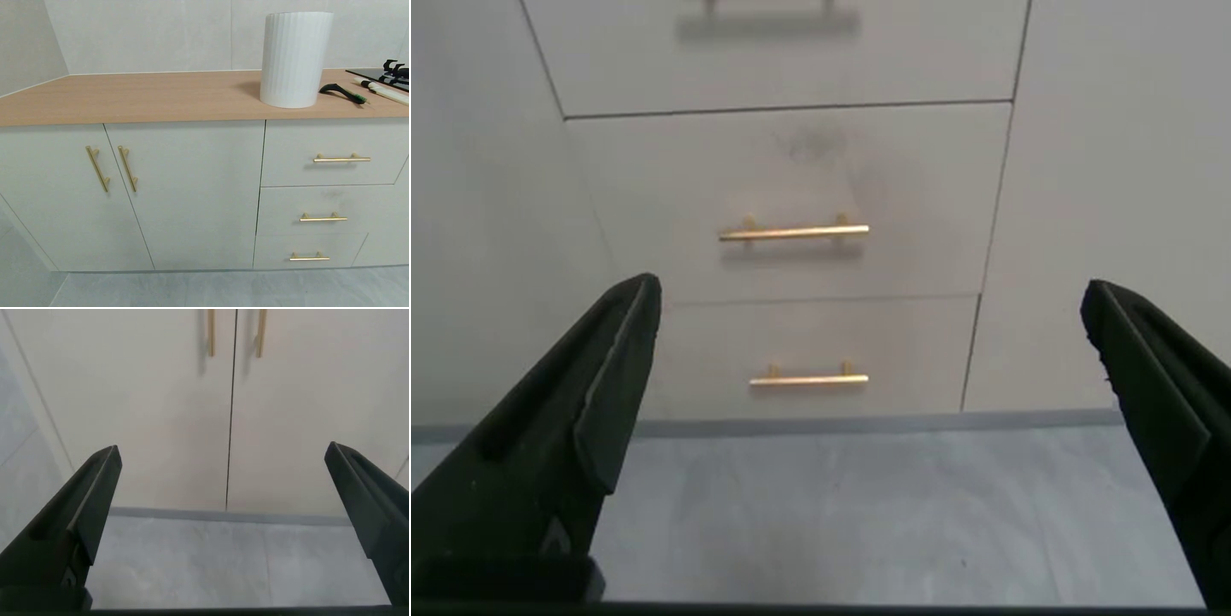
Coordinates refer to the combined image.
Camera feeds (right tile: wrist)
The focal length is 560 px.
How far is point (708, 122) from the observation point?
49.3 centimetres

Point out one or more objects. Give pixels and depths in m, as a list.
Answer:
- drawers (795, 179): 0.533 m

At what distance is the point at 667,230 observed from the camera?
0.58 meters

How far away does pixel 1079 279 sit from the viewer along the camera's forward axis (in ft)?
2.03

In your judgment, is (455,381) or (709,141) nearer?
(709,141)

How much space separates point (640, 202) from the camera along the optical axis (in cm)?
55.6

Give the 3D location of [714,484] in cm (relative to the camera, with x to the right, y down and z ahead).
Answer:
(-14.6, 24.2, 77.2)

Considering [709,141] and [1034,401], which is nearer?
[709,141]

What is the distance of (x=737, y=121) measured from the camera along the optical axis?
1.614ft

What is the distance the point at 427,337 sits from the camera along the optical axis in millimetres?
686

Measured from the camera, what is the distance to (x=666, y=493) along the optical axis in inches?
30.23

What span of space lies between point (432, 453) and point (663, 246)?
571 mm

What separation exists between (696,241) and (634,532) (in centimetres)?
40.8

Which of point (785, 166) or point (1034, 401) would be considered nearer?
point (785, 166)

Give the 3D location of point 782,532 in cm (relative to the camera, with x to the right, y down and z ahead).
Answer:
(-4.9, 29.0, 72.6)

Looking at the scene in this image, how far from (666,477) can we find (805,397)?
0.22 meters

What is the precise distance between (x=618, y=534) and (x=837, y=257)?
1.543 ft

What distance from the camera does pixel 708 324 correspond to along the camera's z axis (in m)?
0.69
